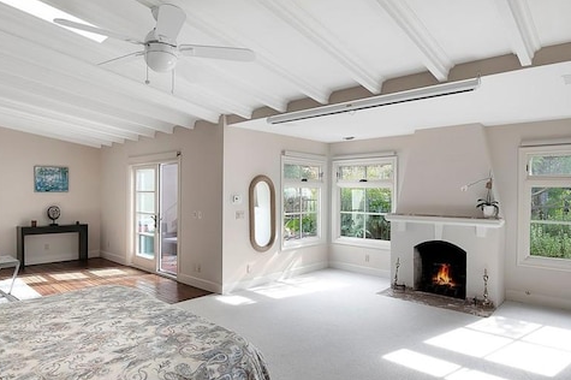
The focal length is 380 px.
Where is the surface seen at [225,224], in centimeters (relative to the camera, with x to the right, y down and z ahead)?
(-84, 48, 517)

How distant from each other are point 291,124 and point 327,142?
6.65 feet

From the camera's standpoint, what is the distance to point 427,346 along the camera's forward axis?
11.2ft

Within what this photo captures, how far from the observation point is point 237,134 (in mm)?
5363

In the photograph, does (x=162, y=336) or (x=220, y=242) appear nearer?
(x=162, y=336)

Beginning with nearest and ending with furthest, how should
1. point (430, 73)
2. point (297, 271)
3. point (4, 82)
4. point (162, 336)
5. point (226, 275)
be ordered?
point (162, 336) < point (430, 73) < point (4, 82) < point (226, 275) < point (297, 271)

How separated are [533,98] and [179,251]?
194 inches

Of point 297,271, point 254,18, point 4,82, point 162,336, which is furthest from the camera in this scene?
point 297,271

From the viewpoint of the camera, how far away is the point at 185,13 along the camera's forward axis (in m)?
2.50

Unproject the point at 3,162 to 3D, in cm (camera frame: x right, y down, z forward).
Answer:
(-521, -49, 675)

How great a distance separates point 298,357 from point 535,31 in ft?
9.80

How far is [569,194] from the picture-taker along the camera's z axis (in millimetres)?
4698

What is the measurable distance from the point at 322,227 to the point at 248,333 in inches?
137

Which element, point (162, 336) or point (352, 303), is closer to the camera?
point (162, 336)

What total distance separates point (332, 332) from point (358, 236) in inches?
123

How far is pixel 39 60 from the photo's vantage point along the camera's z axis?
11.4ft

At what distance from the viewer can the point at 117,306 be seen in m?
2.57

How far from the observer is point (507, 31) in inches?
96.2

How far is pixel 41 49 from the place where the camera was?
3.30m

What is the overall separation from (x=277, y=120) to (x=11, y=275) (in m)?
5.17

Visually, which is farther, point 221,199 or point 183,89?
point 221,199

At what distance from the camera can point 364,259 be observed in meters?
6.47

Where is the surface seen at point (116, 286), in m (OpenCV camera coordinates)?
(-1.41, 0.81, 3.06)
